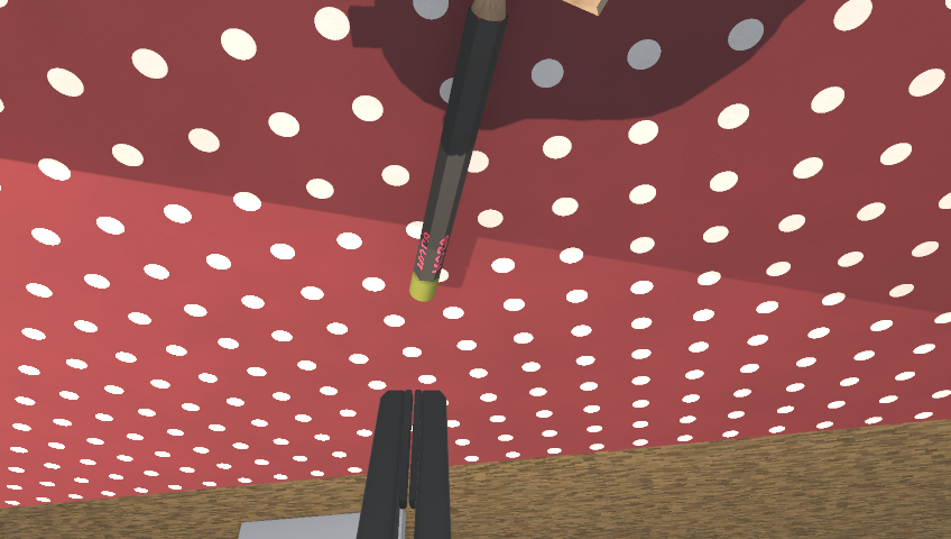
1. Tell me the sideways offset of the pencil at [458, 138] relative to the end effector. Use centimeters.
Right 1.0 cm.
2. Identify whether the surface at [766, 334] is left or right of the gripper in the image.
Right.
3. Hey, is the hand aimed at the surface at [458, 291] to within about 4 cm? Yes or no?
No.
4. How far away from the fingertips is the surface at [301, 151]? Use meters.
0.086 m.
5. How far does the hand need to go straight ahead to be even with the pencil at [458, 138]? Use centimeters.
6.8 cm.
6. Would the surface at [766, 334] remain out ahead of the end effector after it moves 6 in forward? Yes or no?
No.
